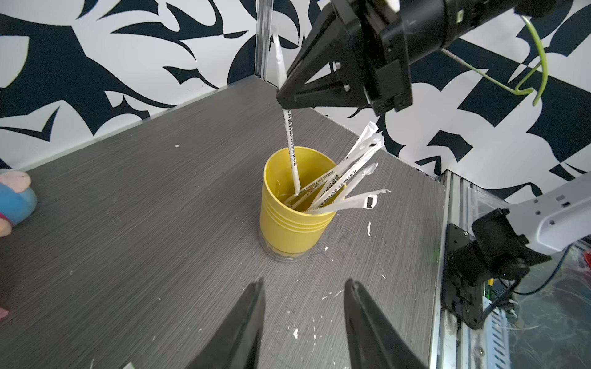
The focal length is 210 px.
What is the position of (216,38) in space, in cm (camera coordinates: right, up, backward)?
(-23.7, 36.4, -57.8)

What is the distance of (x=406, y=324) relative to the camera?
1.131 feet

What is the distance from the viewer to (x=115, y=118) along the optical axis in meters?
0.455

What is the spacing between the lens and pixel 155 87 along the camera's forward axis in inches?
19.61

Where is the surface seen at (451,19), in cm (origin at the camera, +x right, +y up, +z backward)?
(10.6, 10.4, -14.5)

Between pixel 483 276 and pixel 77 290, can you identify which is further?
pixel 483 276

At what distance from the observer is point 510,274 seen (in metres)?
0.339

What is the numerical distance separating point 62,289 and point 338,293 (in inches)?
15.25

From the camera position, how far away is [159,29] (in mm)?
451

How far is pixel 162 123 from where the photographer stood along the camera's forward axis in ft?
1.648

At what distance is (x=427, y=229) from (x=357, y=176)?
34.5 cm

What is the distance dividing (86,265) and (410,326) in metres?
0.502

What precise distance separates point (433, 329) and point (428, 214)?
249 millimetres

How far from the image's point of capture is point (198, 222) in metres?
0.370

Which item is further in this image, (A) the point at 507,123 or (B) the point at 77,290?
(A) the point at 507,123

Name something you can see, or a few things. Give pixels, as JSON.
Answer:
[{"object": "yellow cup", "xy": [294, 208]}]

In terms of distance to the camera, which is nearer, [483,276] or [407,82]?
[407,82]

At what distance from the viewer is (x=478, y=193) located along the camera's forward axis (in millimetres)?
617
